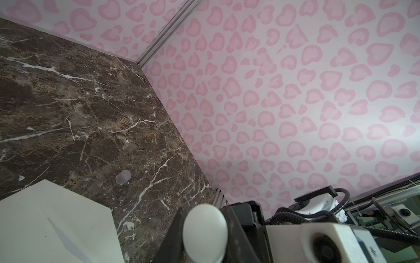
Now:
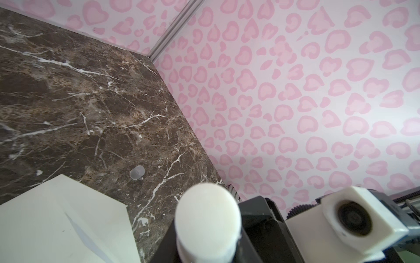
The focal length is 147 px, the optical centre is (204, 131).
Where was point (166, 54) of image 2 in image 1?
[154, 61]
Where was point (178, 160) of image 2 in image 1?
[165, 164]
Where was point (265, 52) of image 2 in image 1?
[248, 62]
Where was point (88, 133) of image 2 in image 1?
[74, 138]
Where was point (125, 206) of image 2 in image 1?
[110, 210]
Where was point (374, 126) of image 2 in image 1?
[344, 131]
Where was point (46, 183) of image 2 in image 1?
[28, 189]
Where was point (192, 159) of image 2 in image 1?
[180, 164]
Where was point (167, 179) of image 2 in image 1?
[153, 183]
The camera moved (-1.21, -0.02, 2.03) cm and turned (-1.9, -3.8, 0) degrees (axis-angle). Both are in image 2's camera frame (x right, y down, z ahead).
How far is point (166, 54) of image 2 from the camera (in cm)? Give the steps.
In image 1: (154, 61)
Lens distortion: small, but non-square pixels can throw off triangulation
Estimated depth: about 74.2 cm
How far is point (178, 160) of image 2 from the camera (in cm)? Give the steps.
In image 1: (165, 164)
Lens distortion: small
Corrected for the turn = (165, 164) rotated by (1.9, 3.8, 0) degrees = (175, 158)
Parallax in x = 175 - 178 = -3 px, too small to triangulate
Estimated depth: about 50.8 cm
